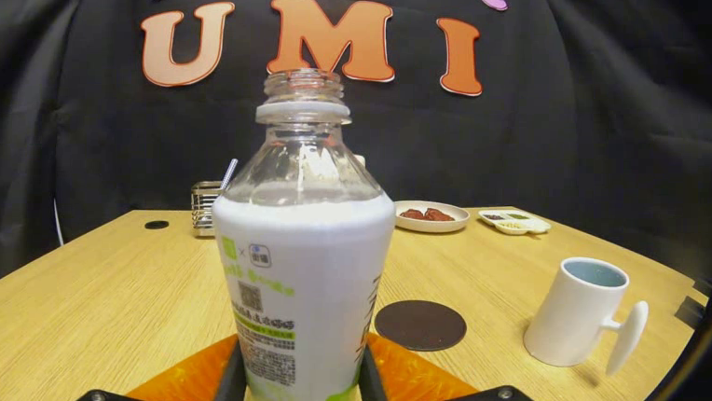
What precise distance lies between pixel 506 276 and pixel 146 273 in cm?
48.8

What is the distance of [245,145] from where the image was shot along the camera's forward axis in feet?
2.342

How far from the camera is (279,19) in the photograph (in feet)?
2.132

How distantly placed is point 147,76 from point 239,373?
0.857 meters

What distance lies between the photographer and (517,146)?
88.2 cm

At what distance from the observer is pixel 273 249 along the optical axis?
0.268ft

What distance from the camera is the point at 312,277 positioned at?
0.085m

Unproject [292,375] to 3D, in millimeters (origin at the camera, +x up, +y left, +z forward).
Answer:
(-75, 21, 95)

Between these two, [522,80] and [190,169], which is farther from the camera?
[522,80]

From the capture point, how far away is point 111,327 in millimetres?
193

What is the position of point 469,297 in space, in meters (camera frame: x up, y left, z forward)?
(-0.126, -0.137, 0.326)

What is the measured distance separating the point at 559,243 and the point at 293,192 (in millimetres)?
621

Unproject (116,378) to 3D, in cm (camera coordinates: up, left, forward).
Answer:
(-15.6, 17.1, 13.6)

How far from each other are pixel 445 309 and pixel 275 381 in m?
0.242

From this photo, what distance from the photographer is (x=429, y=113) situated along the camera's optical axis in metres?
0.788

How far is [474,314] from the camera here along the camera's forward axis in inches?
11.37

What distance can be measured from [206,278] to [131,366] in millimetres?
196

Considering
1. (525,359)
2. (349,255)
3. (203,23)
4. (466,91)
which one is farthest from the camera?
(466,91)

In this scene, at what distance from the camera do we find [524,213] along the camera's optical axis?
2.290ft

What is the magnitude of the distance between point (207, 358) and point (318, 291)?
2.84 inches

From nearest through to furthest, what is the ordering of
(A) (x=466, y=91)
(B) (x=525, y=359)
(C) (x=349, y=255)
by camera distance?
(C) (x=349, y=255) → (B) (x=525, y=359) → (A) (x=466, y=91)

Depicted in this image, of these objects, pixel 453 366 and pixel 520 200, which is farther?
pixel 520 200
